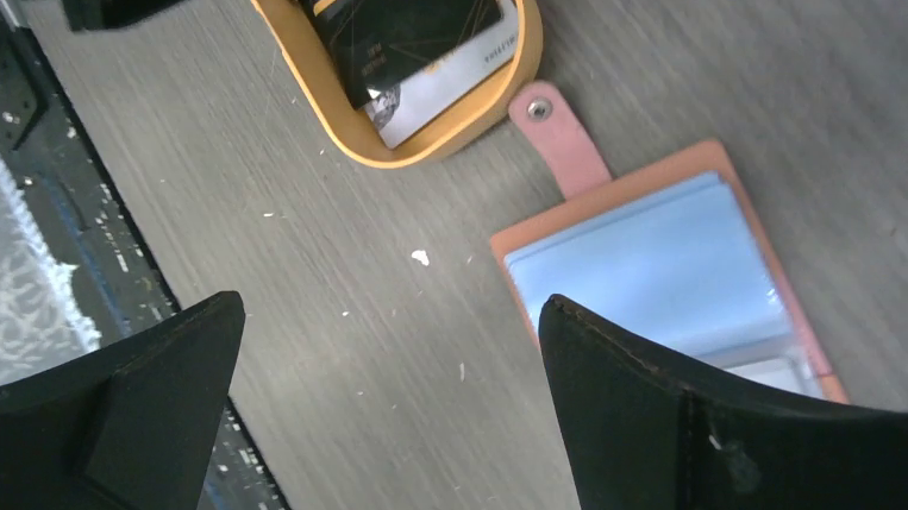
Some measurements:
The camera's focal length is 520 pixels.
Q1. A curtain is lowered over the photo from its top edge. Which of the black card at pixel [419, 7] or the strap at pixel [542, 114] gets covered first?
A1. The black card

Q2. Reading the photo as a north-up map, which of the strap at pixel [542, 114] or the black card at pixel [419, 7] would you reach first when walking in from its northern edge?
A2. The black card

